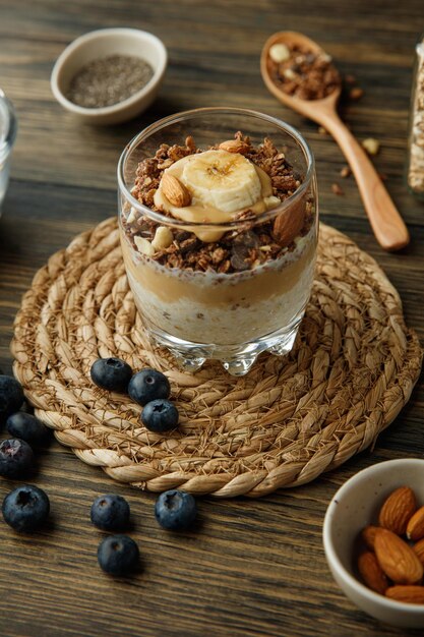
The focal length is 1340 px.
**Given 34 centimetres, is the small white bowl at <103, 50> nearer the camera than that?**
No

**I want the one farther from the camera, the wooden spoon or the glass cup at <214, 293>.**
The wooden spoon is deeper.

**Distance of the banana slice from the lens (centimeters)?**
That's 55.3 centimetres.

**Camera-to-surface at <360, 13> range (centimeters)?**
Approximately 82.0 centimetres.

**Let me know the depth of the woven straw trivet. Give it in centimeters.**
The woven straw trivet sits about 58.6 centimetres away.

